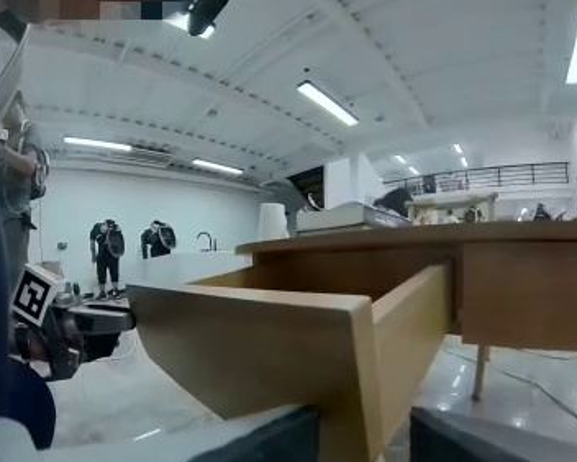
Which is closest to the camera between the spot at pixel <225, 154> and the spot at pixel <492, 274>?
spot at pixel <492, 274>

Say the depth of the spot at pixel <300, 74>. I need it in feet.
10.8

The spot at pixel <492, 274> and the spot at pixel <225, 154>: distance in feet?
19.1

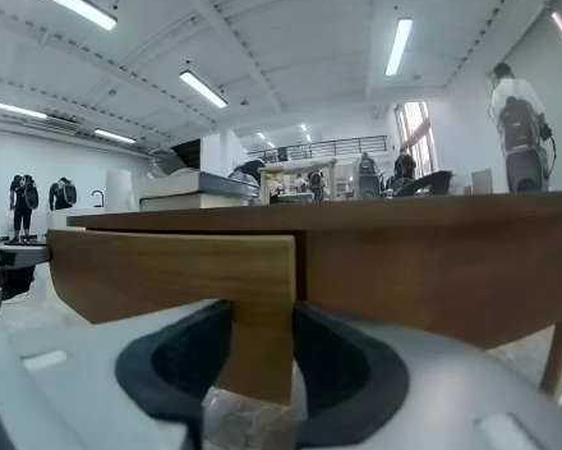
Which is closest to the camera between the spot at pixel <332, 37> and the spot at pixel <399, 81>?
spot at pixel <332, 37>

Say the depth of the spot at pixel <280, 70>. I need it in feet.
9.2

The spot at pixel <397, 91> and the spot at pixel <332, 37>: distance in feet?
6.9

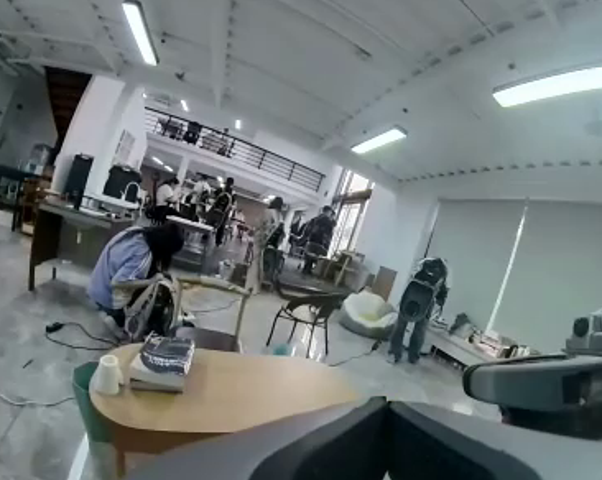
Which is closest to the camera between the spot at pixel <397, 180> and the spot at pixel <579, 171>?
spot at pixel <579, 171>

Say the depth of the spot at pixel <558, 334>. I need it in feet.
5.5

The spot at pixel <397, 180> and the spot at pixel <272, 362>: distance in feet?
16.3

